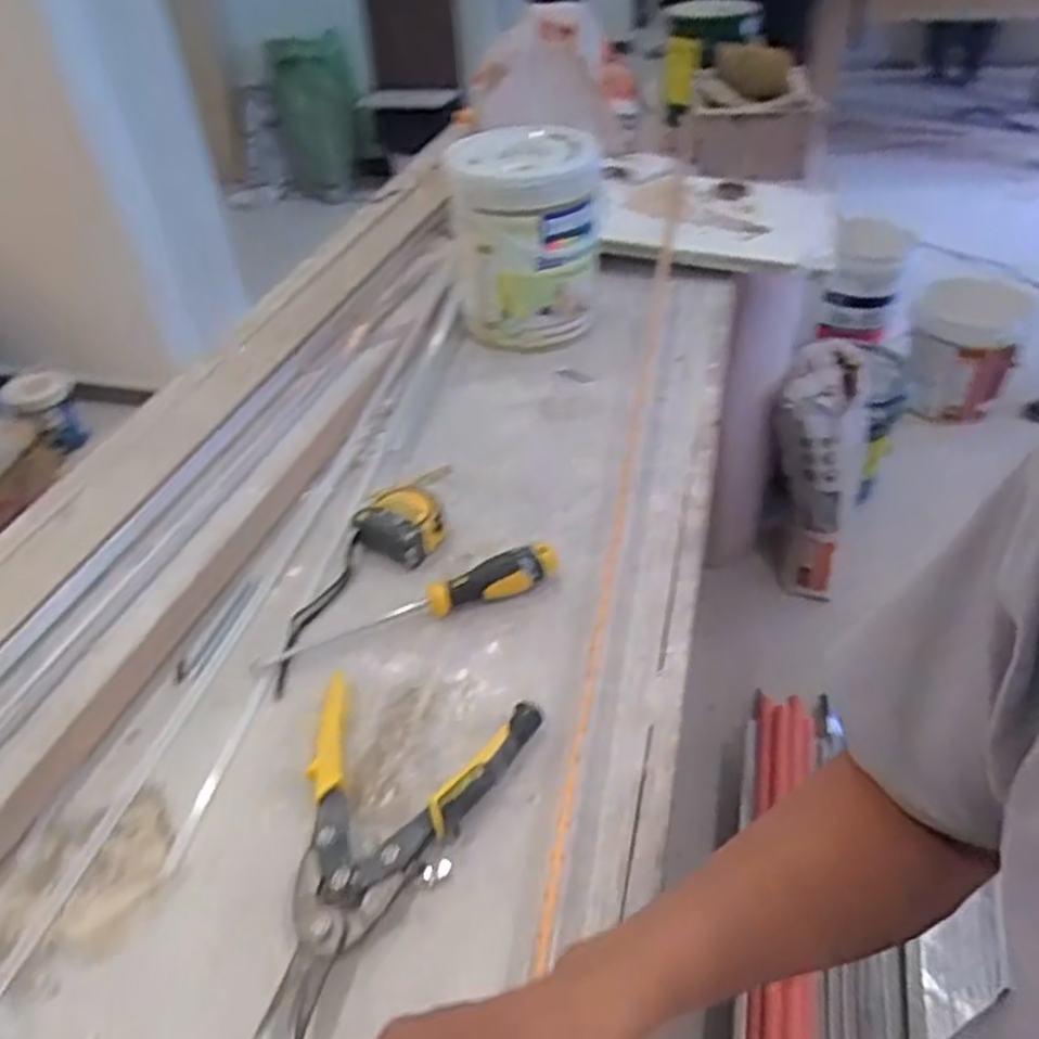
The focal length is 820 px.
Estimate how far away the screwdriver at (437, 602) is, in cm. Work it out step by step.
Edge pixels: (254, 666), (558, 563)
Real span across the view ~ 25.2 cm
Span in pixels = sqrt((558 - 254)**2 + (666 - 563)**2) = 321 px
Distance from the camera = focal length * real span / span in pixels = 820 * 25.2 / 321 = 64.4 cm
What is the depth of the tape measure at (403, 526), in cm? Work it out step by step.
Edge pixels: (350, 526), (444, 526)
Real span across the view ~ 8.3 cm
Span in pixels = 444 - 350 = 94 px
Distance from the camera = focal length * real span / span in pixels = 820 * 8.3 / 94 = 72.4 cm
